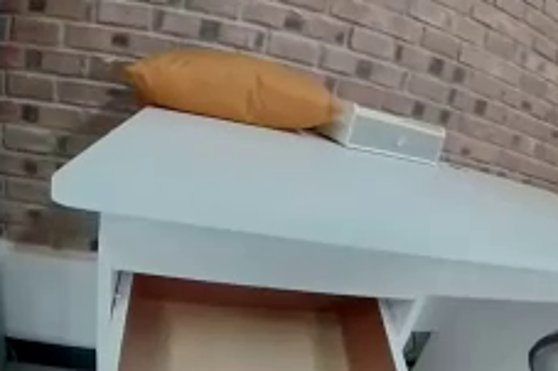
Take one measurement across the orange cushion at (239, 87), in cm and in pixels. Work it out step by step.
Real span ≈ 36.2 cm
Opposite edges: (129, 67), (334, 105)
Span in the image = √((334 - 129)² + (105 - 67)²) = 208 px
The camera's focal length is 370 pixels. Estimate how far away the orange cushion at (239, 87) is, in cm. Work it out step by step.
Distance = focal length · real span / span in the image = 370 · 36.2 / 208 = 64.4 cm
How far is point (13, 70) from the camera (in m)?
0.67
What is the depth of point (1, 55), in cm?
65.0
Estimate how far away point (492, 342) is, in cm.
82.6
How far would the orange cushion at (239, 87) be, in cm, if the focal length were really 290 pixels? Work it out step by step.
Distance = focal length · real span / span in the image = 290 · 36.2 / 208 = 50.5 cm
